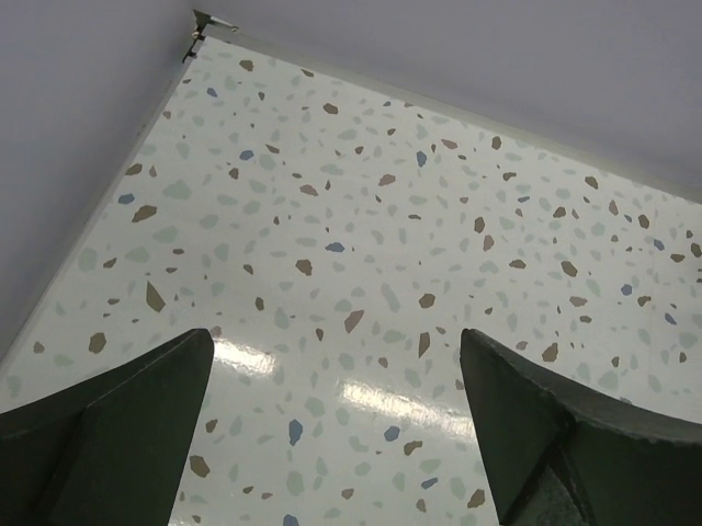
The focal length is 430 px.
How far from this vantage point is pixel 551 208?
19.89 inches

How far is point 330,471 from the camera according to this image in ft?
1.24

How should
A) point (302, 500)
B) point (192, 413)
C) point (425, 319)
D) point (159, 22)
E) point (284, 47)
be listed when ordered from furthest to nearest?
point (284, 47) > point (159, 22) > point (425, 319) > point (302, 500) > point (192, 413)

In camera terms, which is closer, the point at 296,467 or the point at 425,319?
the point at 296,467

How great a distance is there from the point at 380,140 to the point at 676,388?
0.42 m

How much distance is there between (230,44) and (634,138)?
1.677 feet

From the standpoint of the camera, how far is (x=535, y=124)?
0.54 metres

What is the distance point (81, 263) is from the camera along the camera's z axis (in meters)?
0.41

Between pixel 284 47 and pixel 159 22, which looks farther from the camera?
pixel 284 47

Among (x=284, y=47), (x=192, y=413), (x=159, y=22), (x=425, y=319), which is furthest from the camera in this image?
(x=284, y=47)

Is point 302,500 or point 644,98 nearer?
point 302,500

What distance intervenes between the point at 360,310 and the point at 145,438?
0.34 meters

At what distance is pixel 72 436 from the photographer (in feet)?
0.24

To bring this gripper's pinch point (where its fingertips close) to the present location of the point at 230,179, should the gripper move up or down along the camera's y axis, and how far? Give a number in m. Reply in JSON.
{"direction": "up", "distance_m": 0.119}

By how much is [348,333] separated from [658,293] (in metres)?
0.36

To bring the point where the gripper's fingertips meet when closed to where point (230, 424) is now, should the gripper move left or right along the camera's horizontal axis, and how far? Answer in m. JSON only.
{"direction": "left", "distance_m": 0.105}

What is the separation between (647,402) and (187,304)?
47.8 centimetres

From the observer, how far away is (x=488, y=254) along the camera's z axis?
47.3cm

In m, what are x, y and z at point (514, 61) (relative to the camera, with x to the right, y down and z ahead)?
(0.177, -0.231, 0.479)

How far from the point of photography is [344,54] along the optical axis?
0.53 m

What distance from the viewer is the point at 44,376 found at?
37.1cm

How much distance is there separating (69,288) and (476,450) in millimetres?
413

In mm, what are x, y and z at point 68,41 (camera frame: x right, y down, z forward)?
(-252, -197, 368)

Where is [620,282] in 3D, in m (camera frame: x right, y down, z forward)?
(0.300, 0.018, 0.484)

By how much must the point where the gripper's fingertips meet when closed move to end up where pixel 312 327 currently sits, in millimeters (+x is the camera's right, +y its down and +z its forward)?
(-37, 35, 270)

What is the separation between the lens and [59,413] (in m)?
0.08

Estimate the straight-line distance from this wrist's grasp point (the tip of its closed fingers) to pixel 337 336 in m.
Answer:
0.27
